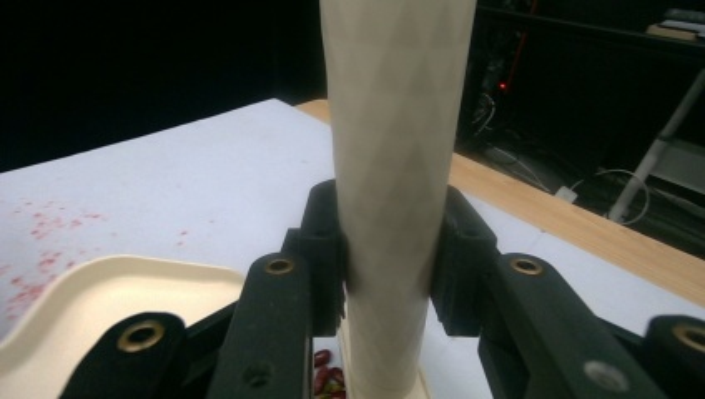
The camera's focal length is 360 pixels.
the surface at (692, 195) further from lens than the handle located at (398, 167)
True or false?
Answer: True.
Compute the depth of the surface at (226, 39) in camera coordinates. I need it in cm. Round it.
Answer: 104 cm.
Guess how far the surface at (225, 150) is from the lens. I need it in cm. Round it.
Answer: 40 cm.
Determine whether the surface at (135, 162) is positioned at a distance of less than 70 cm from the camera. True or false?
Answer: True.
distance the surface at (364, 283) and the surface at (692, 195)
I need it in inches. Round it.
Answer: 68 in.
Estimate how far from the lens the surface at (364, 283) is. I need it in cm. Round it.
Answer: 9 cm.
